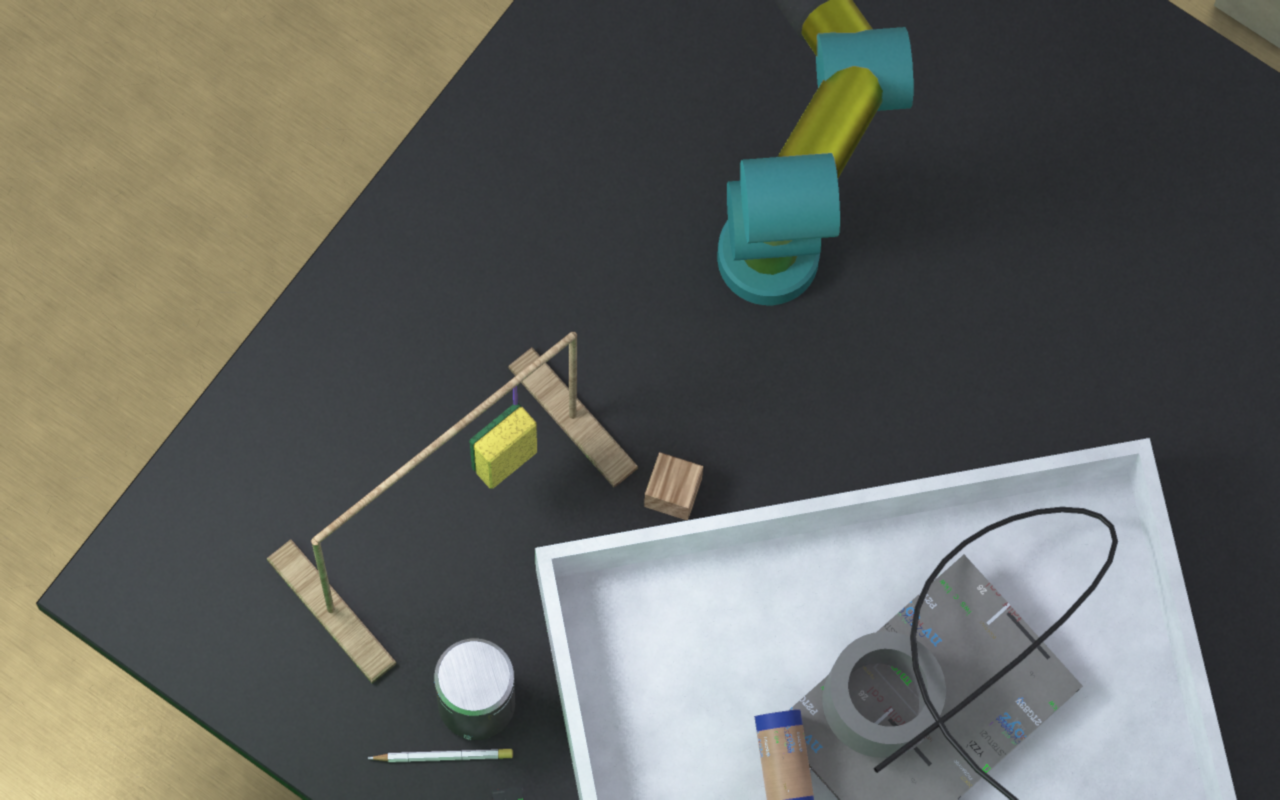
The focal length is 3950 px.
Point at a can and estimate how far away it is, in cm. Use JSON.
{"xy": [475, 689], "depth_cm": 367.2}
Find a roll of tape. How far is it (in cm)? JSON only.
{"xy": [853, 721], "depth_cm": 368.1}
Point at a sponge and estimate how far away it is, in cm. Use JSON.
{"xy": [503, 445], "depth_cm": 366.1}
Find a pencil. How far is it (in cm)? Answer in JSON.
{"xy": [445, 755], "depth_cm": 375.7}
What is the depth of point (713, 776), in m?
3.76
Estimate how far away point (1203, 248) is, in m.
3.94
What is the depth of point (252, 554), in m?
3.82
